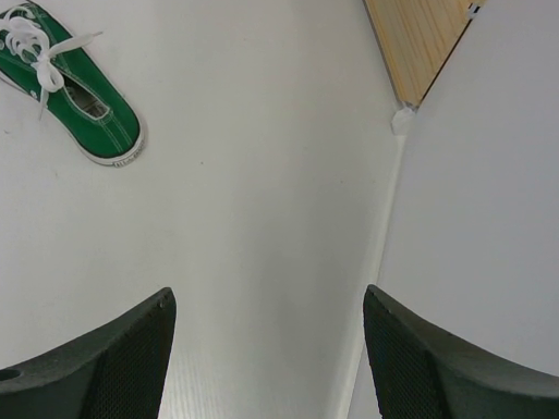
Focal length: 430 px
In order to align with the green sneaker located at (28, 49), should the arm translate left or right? left
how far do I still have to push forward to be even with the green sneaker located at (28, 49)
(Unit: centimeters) 31.5
